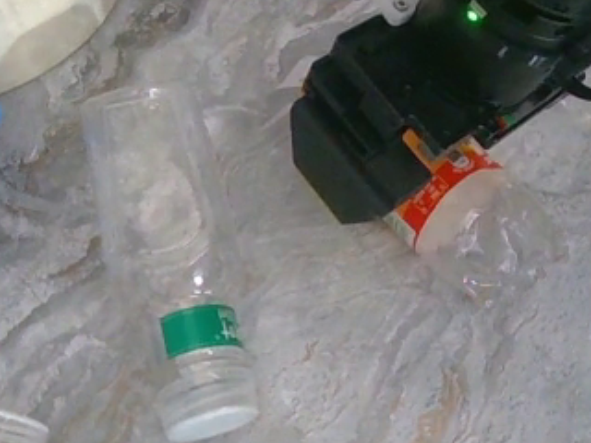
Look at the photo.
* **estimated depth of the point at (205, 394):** 29.5 cm
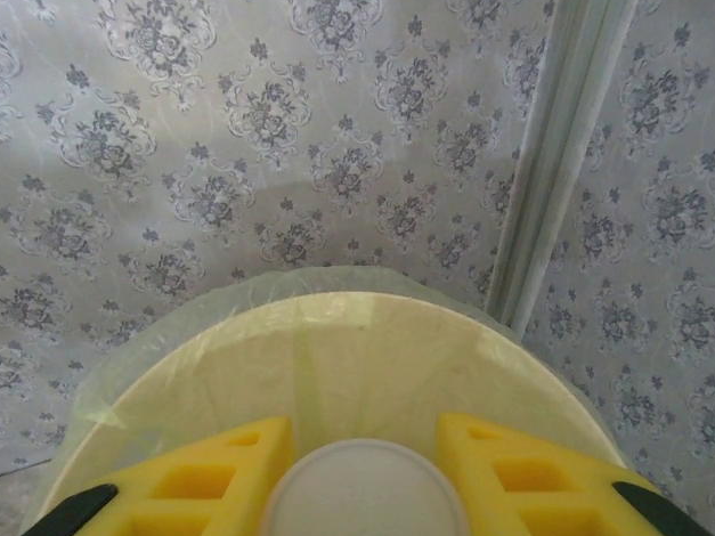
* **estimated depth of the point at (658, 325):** 37.9 cm
